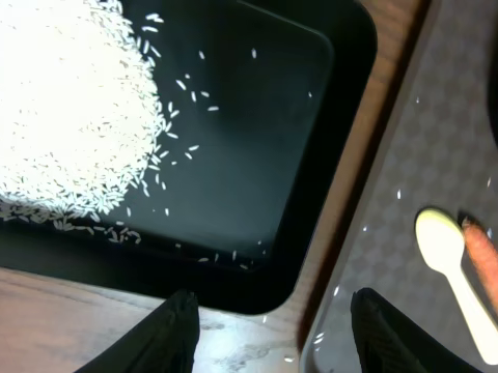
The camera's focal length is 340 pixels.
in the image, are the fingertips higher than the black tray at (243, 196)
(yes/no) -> No
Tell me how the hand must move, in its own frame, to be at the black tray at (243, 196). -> Left: 1.9 centimetres, down: 3.2 centimetres, forward: 12.8 centimetres
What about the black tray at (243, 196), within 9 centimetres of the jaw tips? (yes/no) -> No
